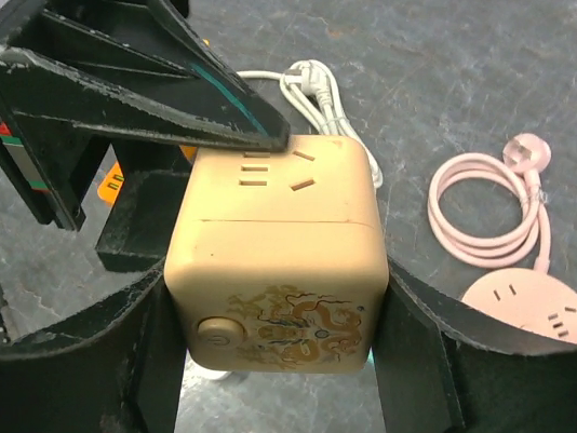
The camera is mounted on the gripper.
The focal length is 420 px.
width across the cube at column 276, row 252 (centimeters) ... 5.5
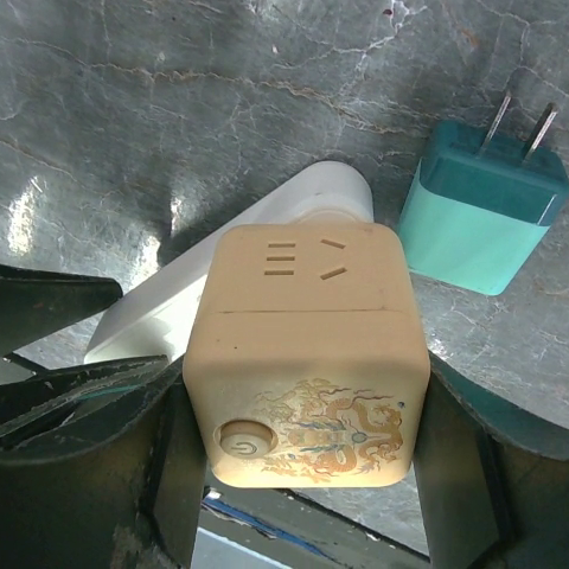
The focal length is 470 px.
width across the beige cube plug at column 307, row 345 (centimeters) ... 5.5
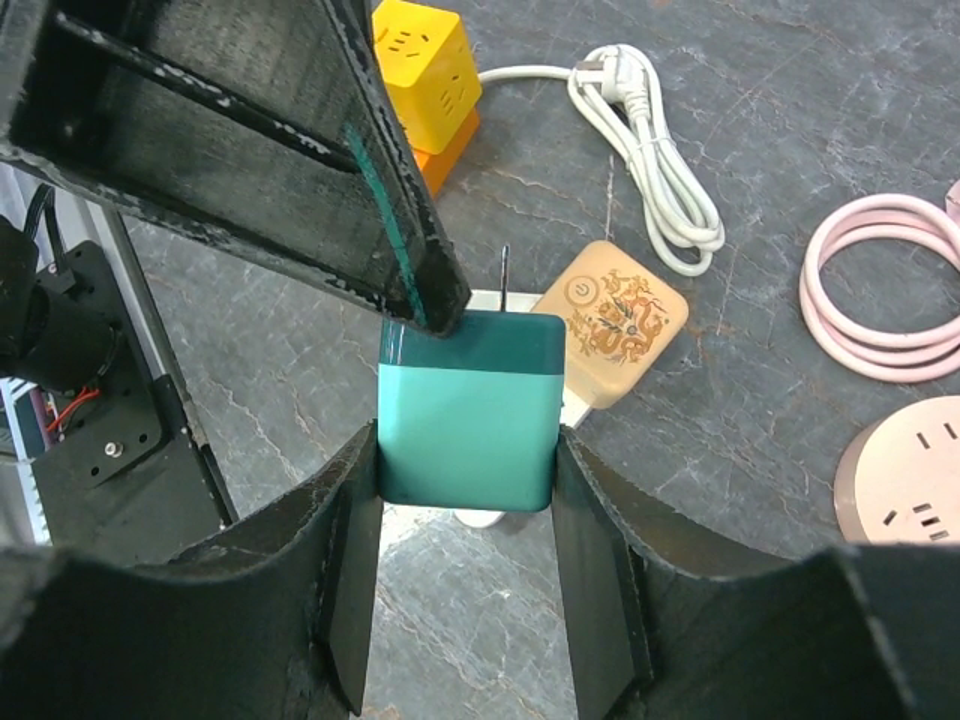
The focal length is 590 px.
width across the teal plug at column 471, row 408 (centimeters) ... 4.0
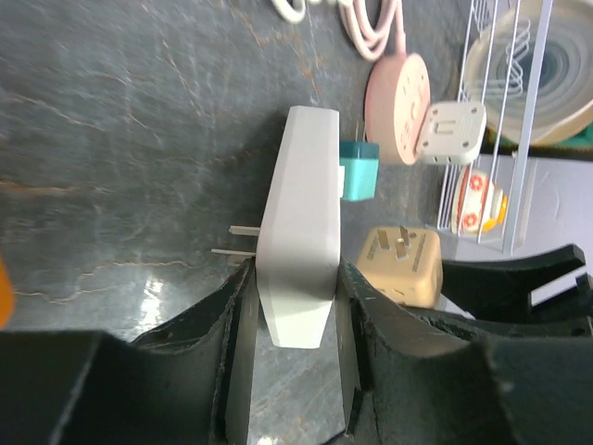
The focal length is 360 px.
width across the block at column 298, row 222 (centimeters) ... 3.2
